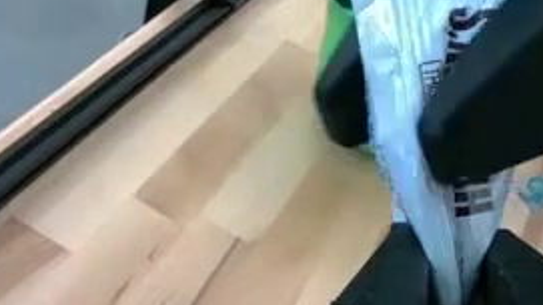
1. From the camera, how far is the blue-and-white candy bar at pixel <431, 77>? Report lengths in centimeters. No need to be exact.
9
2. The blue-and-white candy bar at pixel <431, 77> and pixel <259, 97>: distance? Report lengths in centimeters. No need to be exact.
45
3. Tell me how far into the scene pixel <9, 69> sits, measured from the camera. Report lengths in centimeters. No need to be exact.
161
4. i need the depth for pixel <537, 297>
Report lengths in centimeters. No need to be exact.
7
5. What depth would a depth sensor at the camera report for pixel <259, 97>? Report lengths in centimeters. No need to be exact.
54
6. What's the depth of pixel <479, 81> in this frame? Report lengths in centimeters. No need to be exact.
8
